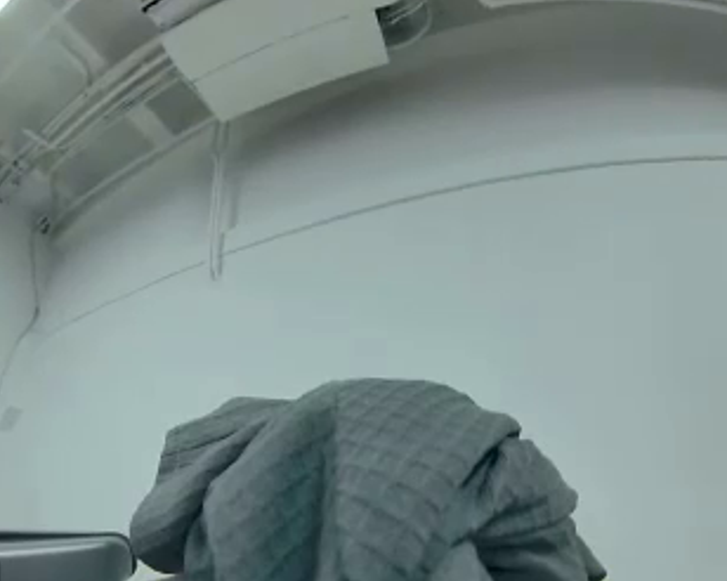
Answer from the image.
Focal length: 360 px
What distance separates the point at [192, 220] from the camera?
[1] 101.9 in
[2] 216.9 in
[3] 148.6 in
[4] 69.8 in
4
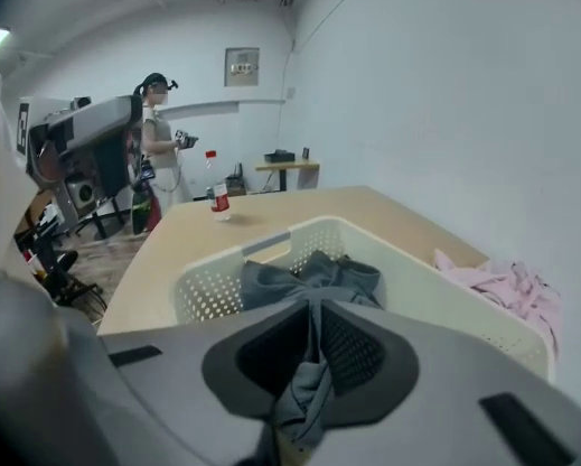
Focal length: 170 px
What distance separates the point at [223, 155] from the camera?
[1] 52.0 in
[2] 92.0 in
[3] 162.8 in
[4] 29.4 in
2
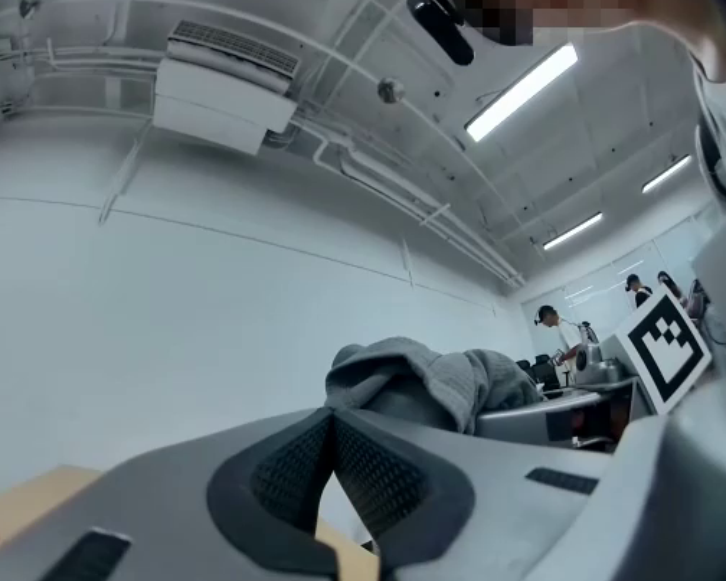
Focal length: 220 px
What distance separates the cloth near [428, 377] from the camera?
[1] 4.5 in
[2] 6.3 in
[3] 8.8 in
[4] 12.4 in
1
